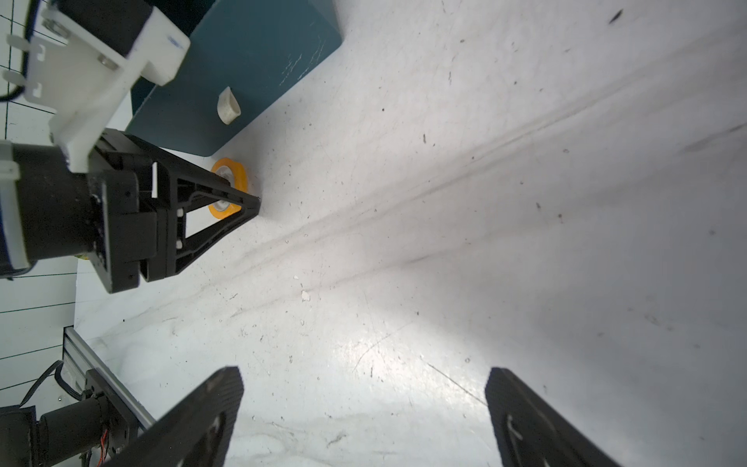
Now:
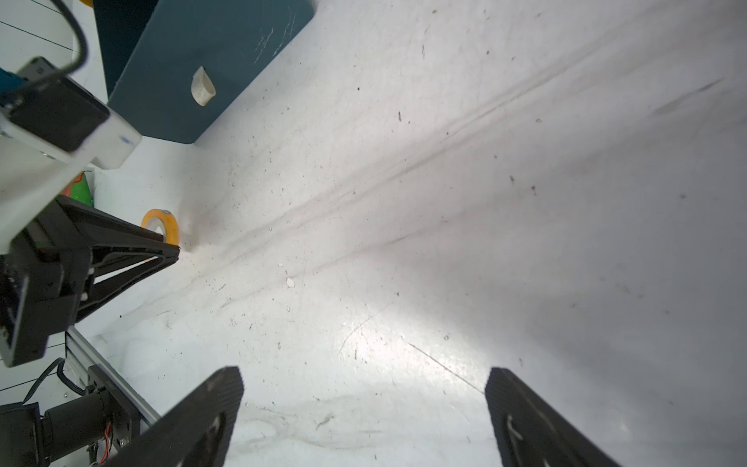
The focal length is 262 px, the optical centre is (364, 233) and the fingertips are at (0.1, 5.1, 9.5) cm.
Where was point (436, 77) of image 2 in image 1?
[462, 103]
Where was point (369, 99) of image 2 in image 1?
[394, 120]
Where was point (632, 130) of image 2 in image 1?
[660, 165]
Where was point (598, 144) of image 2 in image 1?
[625, 177]
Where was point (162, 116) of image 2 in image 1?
[186, 128]
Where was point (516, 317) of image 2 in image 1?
[540, 342]
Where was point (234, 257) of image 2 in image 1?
[247, 267]
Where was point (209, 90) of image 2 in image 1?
[234, 110]
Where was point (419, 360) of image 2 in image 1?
[438, 382]
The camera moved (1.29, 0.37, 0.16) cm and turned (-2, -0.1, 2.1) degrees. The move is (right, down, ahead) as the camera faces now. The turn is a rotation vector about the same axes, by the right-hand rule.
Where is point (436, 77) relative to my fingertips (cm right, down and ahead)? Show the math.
In image 1: (462, 103)
Lens distortion: small
With the camera's turn undone = (462, 103) rotated by (2, 0.1, -2.1) degrees = (459, 88)
Disparity in x = 459 - 436 = 23 px
Pixels from centre = 459 - 364 = 95 px
Depth = (focal length * move right - pixels from centre * move ahead) / disparity = (262 * 1.29 - 95 * 0.16) / 23 = (337.98 - 15.2) / 23 = 322.78 / 23 = 14.0 cm
Right of the camera ≈ 3.8 cm
Down from the camera ≈ -7.8 cm
From the fingertips = (right, down, depth) - fingertips = (3.8, -7.8, 14.0) - (0.1, 5.1, 9.5) = (3.7, -12.9, 4.5) cm
Between the fingers? no
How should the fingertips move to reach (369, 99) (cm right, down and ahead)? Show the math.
In image 1: (394, 120)
Lens distortion: small
With the camera's turn undone = (394, 120) rotated by (2, 0.1, -2.1) degrees = (391, 108)
Disparity in x = 391 - 369 = 22 px
Pixels from centre = 391 - 364 = 27 px
Depth = (focal length * move right - pixels from centre * move ahead) / disparity = (262 * 1.29 - 27 * 0.16) / 22 = (337.98 - 4.32) / 22 = 333.66 / 22 = 15.2 cm
Right of the camera ≈ 0.3 cm
Down from the camera ≈ -7.3 cm
From the fingertips = (right, down, depth) - fingertips = (0.3, -7.3, 15.2) - (0.1, 5.1, 9.5) = (0.2, -12.4, 5.7) cm
Between the fingers? no
